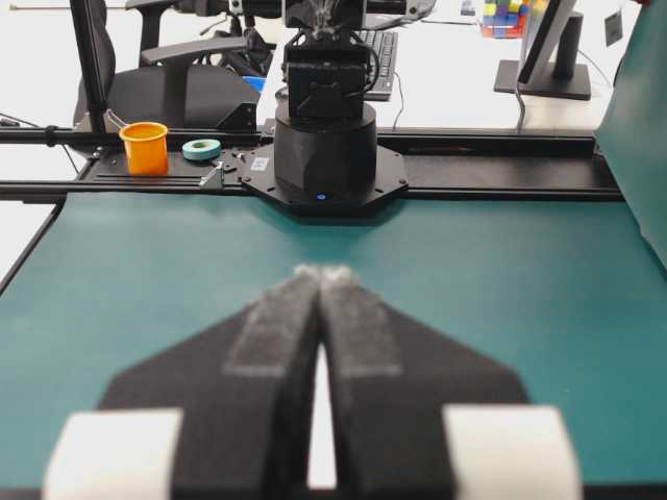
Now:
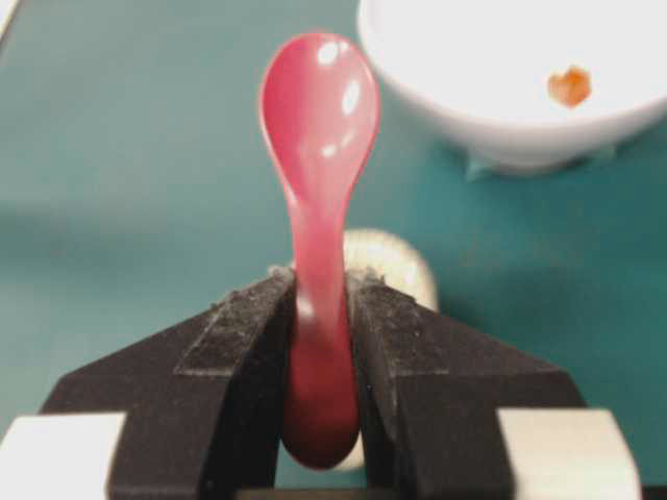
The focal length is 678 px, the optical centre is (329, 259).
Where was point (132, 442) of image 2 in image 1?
on the gripper
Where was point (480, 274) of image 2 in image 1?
out of view
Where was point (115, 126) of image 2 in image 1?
[39, 432]
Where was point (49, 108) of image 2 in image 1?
out of view
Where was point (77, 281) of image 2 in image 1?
out of view
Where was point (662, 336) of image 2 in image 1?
out of view
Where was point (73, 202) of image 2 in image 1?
out of view
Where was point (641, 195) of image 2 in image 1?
out of view
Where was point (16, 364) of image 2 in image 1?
out of view
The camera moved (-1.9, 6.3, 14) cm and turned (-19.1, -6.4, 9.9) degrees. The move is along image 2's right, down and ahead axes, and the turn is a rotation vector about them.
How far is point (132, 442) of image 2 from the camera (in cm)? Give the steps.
Match in image 1: it moves with the camera, so can't triangulate
Depth ~ 7.4 cm
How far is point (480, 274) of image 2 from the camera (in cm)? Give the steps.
Match in image 1: out of view, so can't triangulate
Depth ~ 28.7 cm
